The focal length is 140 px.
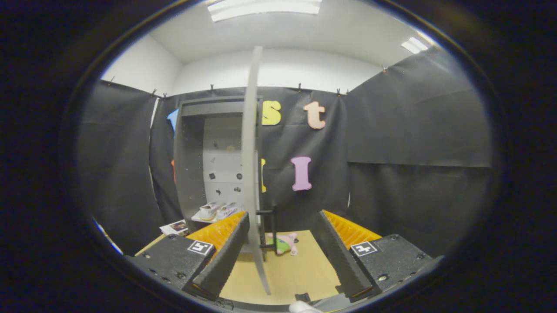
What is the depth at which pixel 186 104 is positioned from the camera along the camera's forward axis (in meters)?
0.494

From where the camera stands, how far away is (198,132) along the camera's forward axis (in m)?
0.707

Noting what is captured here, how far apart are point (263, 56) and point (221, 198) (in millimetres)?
1614

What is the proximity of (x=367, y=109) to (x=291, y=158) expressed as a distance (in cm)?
75.0

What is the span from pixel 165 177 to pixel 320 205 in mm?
1386

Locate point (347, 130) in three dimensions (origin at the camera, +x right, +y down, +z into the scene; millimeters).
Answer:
(571, -276, 1112)

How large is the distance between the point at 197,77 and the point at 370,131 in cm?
176.5

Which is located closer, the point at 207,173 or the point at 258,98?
the point at 258,98

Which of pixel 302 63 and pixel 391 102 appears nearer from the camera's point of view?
pixel 391 102

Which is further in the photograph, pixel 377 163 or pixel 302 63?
pixel 302 63

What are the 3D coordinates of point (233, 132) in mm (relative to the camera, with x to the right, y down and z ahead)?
(-291, -170, 792)

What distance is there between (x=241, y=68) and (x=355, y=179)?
5.418ft

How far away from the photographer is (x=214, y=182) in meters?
0.762

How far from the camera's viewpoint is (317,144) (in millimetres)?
1111

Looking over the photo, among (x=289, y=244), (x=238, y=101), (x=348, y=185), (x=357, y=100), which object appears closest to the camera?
(x=238, y=101)

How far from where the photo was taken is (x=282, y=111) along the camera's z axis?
1.103m

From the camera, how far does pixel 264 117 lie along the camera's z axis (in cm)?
108.0

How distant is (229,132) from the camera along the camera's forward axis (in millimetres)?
788

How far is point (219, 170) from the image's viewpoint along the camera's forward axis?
2.526 feet

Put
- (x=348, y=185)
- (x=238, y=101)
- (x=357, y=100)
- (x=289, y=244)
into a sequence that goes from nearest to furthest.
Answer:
1. (x=238, y=101)
2. (x=289, y=244)
3. (x=357, y=100)
4. (x=348, y=185)

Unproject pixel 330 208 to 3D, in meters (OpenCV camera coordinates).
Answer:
(0.423, 0.525, 1.124)

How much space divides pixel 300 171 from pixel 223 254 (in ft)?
3.487

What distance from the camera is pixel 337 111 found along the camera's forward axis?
114.9cm
